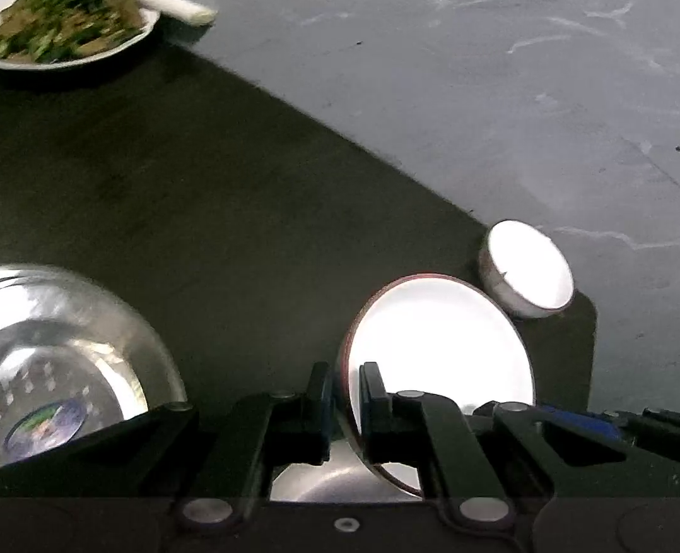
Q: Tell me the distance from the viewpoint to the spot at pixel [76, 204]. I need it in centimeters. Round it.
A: roughly 29cm
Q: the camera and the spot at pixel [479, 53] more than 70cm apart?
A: no
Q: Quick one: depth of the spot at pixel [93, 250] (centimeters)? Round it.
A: roughly 27cm
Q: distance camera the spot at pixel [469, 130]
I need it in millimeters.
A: roughly 374mm
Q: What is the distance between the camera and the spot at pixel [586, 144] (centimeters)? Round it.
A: roughly 33cm
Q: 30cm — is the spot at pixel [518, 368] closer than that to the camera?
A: yes
